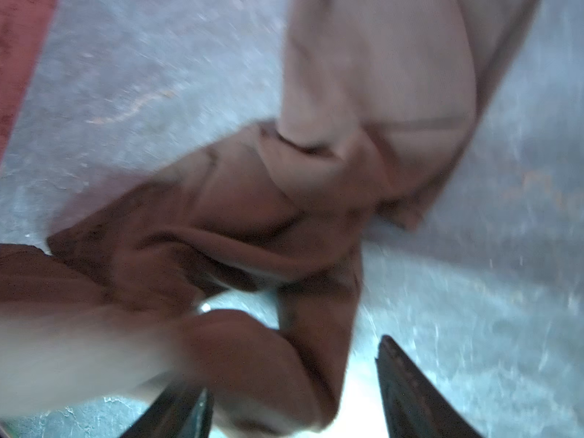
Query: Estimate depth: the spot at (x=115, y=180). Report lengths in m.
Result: 0.335 meters
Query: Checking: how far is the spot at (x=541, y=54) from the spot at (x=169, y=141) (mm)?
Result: 369 millimeters
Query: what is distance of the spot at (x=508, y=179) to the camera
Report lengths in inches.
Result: 7.1 inches
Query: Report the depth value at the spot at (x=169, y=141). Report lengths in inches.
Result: 12.2 inches
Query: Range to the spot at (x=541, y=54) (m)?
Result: 0.184 meters
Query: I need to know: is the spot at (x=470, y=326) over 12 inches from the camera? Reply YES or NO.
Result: NO
